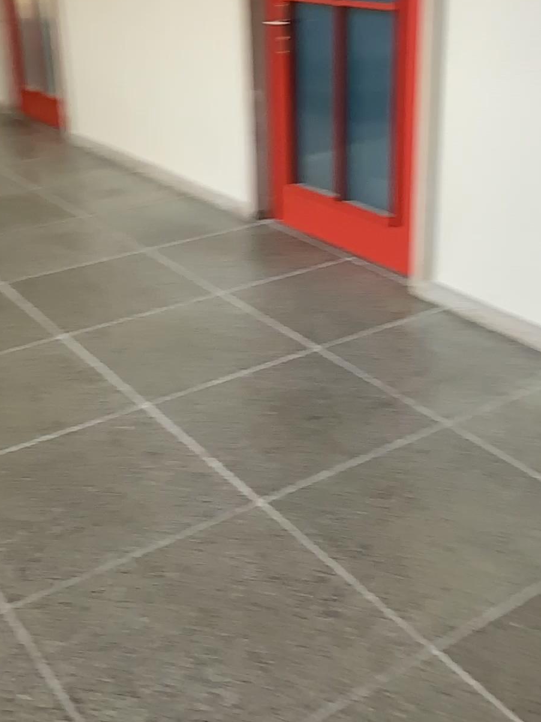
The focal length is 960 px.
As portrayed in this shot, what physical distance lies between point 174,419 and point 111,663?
3.36ft

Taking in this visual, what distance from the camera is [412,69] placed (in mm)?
3693

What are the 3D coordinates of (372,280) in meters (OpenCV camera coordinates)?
(0.43, -0.34, 4.06)

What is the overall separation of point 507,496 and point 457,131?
1540 millimetres

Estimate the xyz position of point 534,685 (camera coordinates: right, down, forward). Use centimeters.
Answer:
(53, 65, 199)

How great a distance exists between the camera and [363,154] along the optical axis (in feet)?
13.6

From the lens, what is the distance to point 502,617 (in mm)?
2167

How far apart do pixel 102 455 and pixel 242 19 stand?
2.62m

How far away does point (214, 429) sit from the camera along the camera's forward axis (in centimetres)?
296

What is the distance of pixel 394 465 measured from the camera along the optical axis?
2.75 meters

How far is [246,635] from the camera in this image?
2.15 metres

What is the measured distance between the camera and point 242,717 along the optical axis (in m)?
1.95

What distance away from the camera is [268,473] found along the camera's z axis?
2.73 metres

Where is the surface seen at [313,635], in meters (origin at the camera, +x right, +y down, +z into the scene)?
(0.10, 0.59, 2.14)

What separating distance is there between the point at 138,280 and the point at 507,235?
62.2 inches

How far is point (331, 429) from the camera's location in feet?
9.65
